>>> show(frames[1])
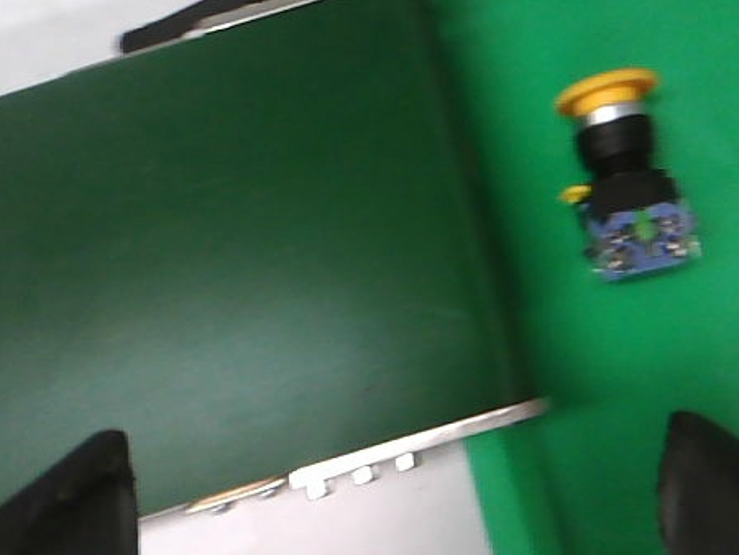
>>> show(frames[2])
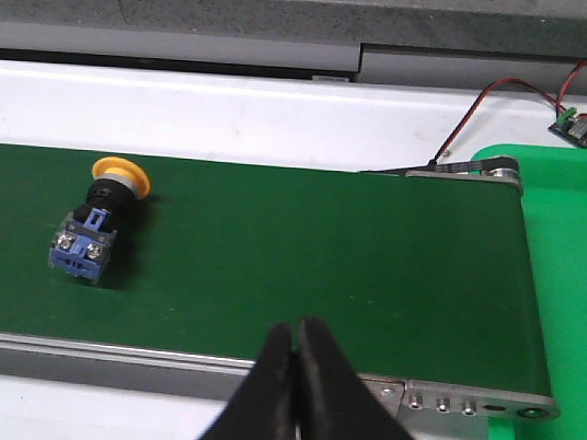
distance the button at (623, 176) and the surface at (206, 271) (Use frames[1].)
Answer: Looks like 6.1 inches.
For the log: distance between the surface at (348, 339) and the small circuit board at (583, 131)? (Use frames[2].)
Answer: They're about 12.8 inches apart.
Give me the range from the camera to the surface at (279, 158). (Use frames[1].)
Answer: It's 10.7 inches away.
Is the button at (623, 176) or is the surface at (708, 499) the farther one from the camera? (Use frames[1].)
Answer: The button at (623, 176) is further away.
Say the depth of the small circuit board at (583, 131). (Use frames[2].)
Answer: About 19.1 inches.
